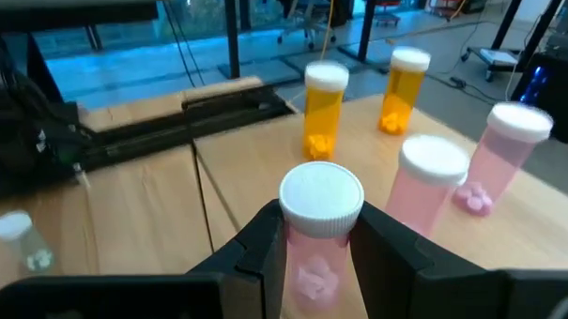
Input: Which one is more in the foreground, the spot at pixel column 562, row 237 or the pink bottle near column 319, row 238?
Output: The pink bottle near column 319, row 238
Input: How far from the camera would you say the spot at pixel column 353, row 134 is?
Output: Roughly 242 mm
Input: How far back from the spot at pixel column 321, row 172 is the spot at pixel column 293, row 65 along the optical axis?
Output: Roughly 2811 mm
